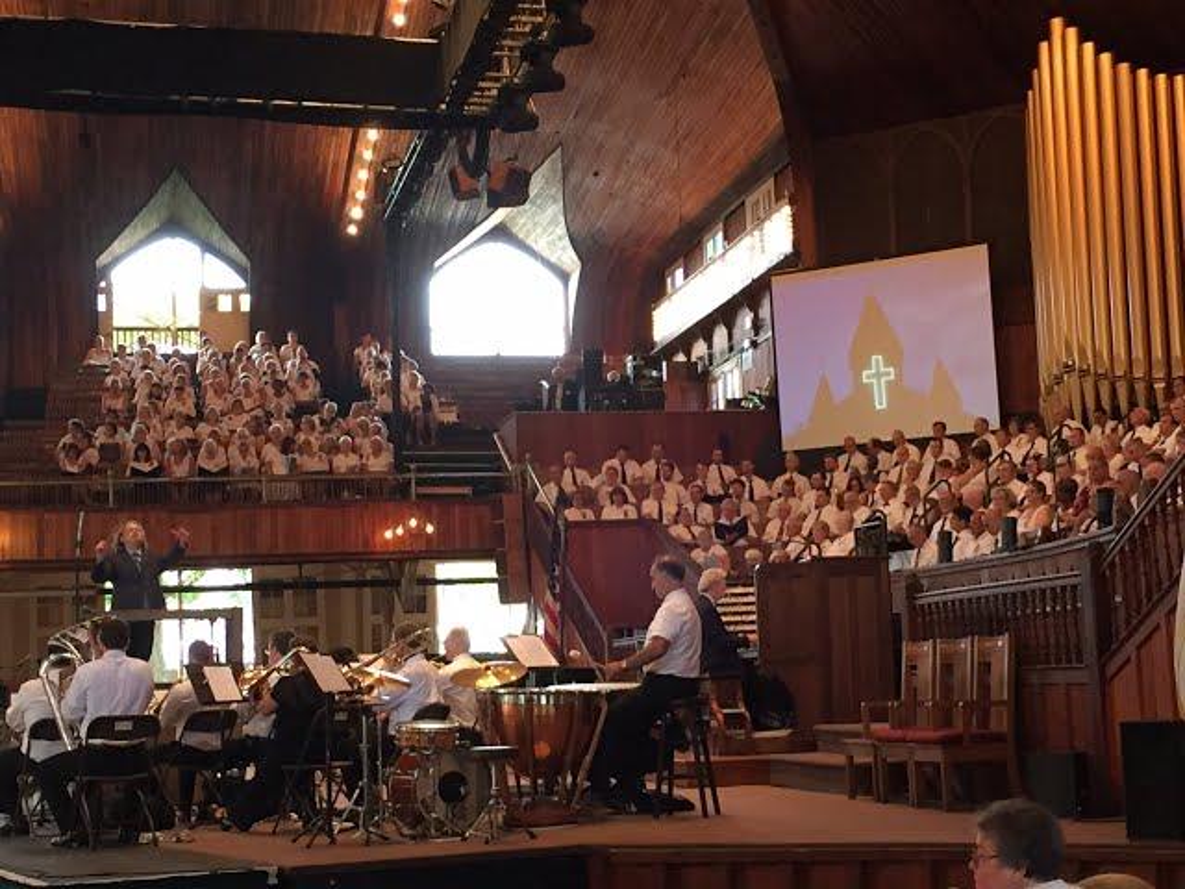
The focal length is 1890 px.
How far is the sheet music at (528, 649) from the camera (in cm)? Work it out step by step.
Opposite edges: (503, 638), (559, 665)
Real size ≈ 33.2 cm
Size in the image = √((559 - 503)² + (665 - 638)²) = 62 px
Distance from the camera = focal length × real size / size in the image = 1890 × 33.2 / 62 = 1012.1 cm
